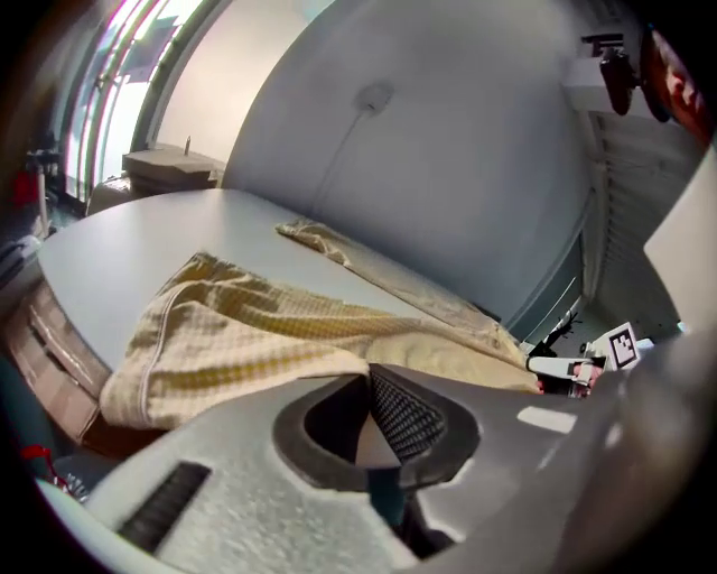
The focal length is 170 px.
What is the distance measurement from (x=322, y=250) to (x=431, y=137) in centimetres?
63.5

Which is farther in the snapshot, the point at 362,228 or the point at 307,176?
the point at 362,228

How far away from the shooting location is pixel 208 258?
0.488 feet

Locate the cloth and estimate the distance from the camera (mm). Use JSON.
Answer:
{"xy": [248, 335], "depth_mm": 134}

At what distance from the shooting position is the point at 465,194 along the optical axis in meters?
0.652

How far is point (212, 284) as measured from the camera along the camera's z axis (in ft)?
0.440

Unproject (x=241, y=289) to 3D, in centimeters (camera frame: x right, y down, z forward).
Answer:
(-12.5, 0.4, 15.2)

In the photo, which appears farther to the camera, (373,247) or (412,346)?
(373,247)

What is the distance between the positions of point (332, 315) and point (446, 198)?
0.738 metres

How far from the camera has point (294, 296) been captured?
0.197 m

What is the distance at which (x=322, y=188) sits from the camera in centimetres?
56.5

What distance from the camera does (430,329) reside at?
0.295m

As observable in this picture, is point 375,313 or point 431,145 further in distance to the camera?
point 431,145

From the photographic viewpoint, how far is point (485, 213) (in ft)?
2.353

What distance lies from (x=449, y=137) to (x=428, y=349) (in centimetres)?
79.1

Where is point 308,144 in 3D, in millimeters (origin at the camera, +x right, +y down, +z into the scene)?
(-187, -491, 471)

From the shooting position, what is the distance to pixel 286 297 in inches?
7.41

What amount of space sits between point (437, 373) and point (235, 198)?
2.069 feet
